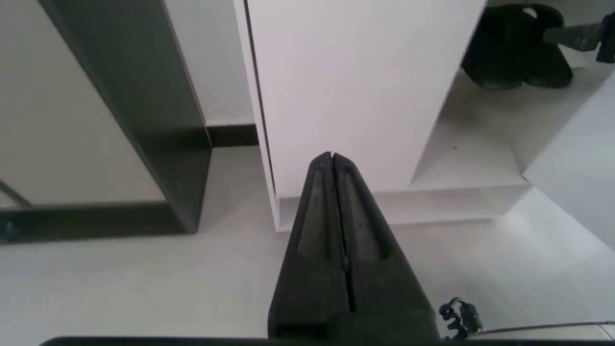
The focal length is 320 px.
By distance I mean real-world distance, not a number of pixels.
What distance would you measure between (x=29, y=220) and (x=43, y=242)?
0.186 ft

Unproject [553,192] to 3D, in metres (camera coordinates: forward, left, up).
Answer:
(0.546, -0.433, -0.027)

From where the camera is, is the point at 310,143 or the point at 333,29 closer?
the point at 333,29

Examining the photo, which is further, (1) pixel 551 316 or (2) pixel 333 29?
(1) pixel 551 316

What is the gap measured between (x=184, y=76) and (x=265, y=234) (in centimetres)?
37.4

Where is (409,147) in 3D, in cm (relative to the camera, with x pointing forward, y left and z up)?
(50.2, -16.6, 4.7)

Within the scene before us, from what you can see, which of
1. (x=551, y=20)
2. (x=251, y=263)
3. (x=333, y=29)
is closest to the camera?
(x=333, y=29)

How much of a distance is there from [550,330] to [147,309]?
756 millimetres

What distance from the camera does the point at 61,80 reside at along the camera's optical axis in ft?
1.237

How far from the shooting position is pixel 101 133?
444 mm

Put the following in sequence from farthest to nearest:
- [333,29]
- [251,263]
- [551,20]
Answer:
[251,263] → [551,20] → [333,29]

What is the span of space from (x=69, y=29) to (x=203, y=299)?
1.580ft

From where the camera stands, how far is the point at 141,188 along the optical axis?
54.4 centimetres

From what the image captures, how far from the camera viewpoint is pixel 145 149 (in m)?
0.483

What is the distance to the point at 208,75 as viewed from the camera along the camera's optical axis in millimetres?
681

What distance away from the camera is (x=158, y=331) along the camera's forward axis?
0.569 meters

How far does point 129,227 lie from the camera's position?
2.219 feet

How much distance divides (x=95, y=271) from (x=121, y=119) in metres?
0.387

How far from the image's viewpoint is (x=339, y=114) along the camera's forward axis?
442 millimetres

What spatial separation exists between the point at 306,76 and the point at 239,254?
0.417 metres

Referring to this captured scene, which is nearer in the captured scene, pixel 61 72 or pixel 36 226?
pixel 61 72

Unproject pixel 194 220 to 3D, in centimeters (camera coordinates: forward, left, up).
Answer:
(67.0, 23.7, -9.3)

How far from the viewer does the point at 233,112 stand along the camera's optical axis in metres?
0.761
